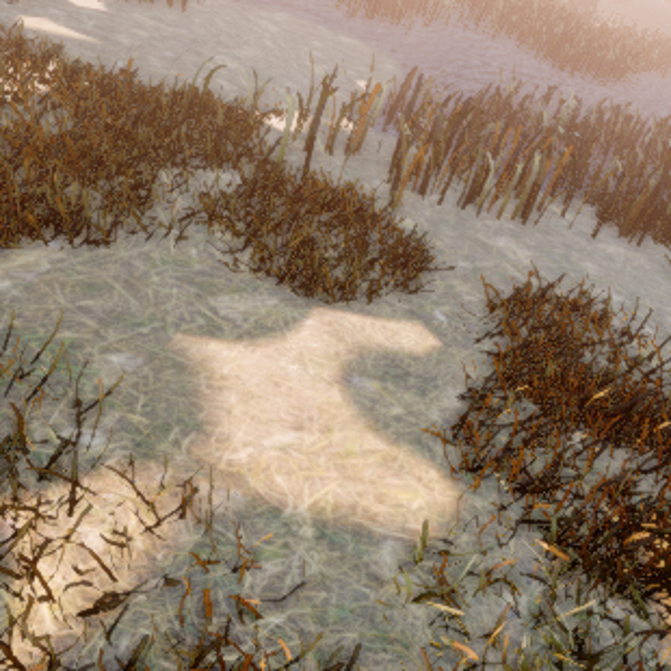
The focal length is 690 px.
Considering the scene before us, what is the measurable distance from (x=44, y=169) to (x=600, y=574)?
21.8 feet

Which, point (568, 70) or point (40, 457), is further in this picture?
point (568, 70)

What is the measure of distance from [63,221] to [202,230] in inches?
57.7

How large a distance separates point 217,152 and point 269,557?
6.11m

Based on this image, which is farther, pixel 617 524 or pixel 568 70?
pixel 568 70

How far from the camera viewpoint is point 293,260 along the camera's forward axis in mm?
6577

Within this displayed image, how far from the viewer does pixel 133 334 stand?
561cm

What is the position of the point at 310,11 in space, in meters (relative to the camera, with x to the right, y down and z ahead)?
(-0.65, -8.61, 20.09)

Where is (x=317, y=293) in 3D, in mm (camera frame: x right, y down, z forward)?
(-174, -370, 6898)

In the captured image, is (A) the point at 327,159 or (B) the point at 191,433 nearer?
(B) the point at 191,433

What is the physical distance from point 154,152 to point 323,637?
6.20 meters

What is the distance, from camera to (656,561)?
491 centimetres

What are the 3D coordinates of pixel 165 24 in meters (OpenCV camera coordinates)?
(-3.25, -5.85, 14.28)

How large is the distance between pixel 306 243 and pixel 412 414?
7.50ft

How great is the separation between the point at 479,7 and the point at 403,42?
6.51m

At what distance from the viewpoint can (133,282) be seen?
6.24 metres

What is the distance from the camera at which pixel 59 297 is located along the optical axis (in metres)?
5.77

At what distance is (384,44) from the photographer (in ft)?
66.1

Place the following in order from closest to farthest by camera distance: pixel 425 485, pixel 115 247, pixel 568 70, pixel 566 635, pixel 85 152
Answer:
pixel 566 635 < pixel 425 485 < pixel 115 247 < pixel 85 152 < pixel 568 70

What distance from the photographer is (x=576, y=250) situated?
10.4m

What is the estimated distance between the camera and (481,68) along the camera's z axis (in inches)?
851

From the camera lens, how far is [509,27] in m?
25.8

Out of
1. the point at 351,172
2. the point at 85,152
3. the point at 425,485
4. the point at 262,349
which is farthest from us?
the point at 351,172
